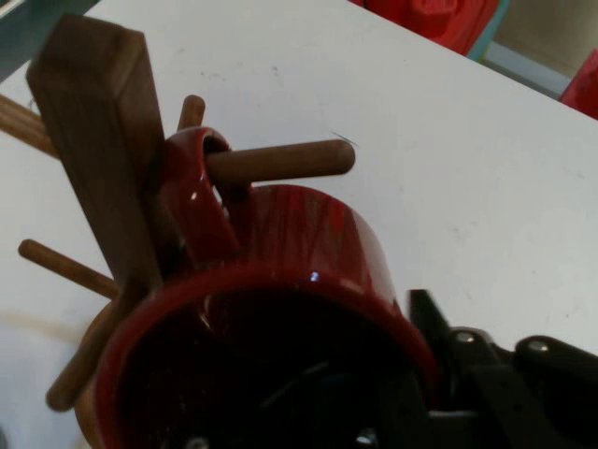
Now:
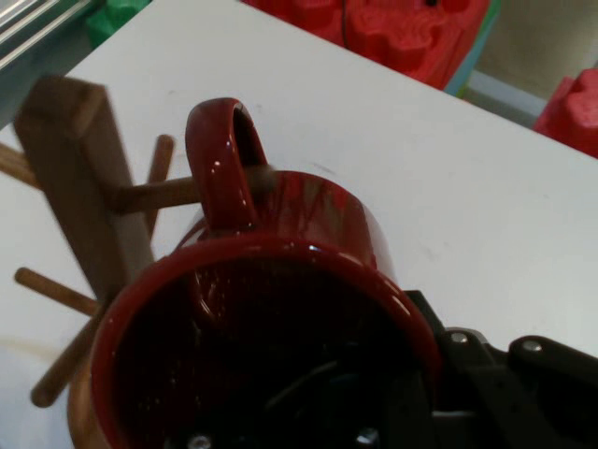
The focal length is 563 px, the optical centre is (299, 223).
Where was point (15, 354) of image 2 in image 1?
[16, 330]
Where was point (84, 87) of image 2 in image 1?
[119, 33]
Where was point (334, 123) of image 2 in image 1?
[355, 91]
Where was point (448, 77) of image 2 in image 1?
[470, 44]
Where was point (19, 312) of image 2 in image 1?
[20, 285]
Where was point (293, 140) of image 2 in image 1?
[313, 108]
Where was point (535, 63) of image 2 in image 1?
[553, 33]
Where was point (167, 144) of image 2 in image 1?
[198, 107]
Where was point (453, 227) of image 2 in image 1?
[481, 206]
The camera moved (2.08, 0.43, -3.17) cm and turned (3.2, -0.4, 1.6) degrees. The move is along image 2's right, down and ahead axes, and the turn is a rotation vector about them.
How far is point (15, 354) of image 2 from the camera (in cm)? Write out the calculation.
In image 1: (16, 330)
Lens distortion: small
Without the rotation = (16, 330) rotated by (-3.2, 0.4, -1.6) degrees = (21, 370)
Parallax in y = 370 - 354 = 16 px
Pixels from centre = 370 - 223 = 147 px
Depth = (focal length · move down - pixels from centre · move ahead) / parallax = (563 · 0.43 - 147 · (-3.17)) / 16 = (242.09 - (-465.99)) / 16 = 708.08 / 16 = 44.3 cm
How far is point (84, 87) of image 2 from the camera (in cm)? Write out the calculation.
In image 1: (119, 33)
Lens distortion: small
Without the rotation = (119, 33) rotated by (-3.2, 0.4, -1.6) degrees = (122, 73)
Parallax in x = 122 - 84 = 38 px
Pixels from centre = 122 - 299 = -177 px
Depth = (focal length · move right - pixels from centre · move ahead) / parallax = (563 · 2.08 - (-177) · (-3.17)) / 38 = (1171.04 - 561.09) / 38 = 609.95 / 38 = 16.1 cm
